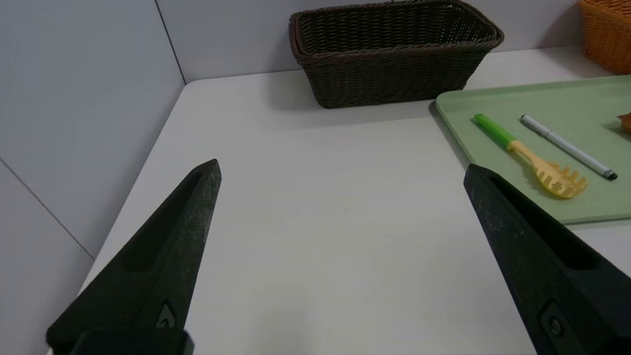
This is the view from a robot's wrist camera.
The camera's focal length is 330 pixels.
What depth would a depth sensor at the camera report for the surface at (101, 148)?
Roughly 37.9 cm.

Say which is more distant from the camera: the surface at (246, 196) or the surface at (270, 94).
the surface at (270, 94)

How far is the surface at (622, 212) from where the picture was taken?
32.2 cm, roughly.

